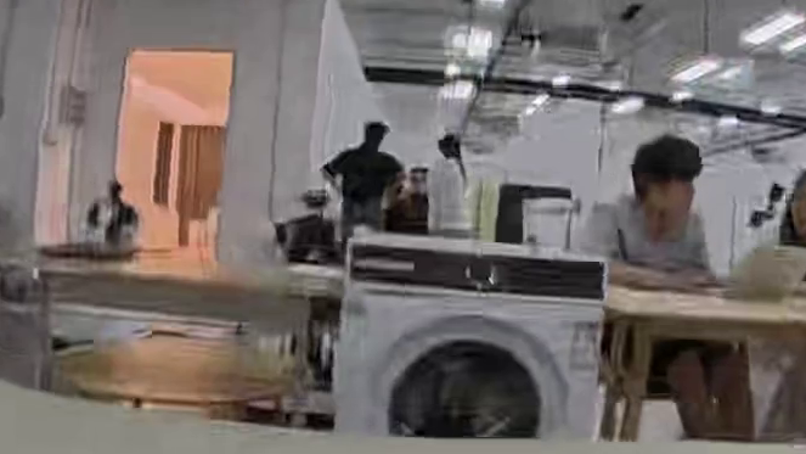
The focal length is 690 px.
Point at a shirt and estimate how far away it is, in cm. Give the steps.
Pixel: (619, 225)
Opposite edges: (585, 220), (706, 247)
Span in pixels = sqrt((706 - 585)^2 + (247 - 220)^2) = 124 px
True span ≈ 44.5 cm
Distance from the camera = focal length * true span / span in pixels = 690 * 44.5 / 124 = 247.6 cm
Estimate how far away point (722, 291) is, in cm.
194.8
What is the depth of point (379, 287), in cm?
149.9
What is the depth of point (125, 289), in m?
1.60
